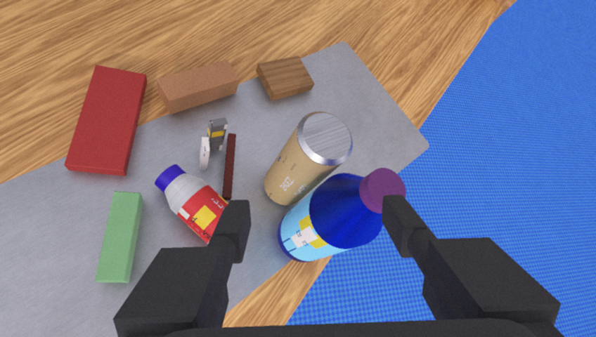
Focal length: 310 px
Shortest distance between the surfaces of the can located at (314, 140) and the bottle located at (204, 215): 4 centimetres
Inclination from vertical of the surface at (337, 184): 28 deg
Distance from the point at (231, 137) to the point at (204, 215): 11 centimetres
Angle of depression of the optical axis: 61 deg
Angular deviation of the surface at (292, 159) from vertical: 0 deg
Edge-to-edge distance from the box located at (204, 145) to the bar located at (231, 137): 2 centimetres
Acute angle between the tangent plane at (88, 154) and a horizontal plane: 0 deg
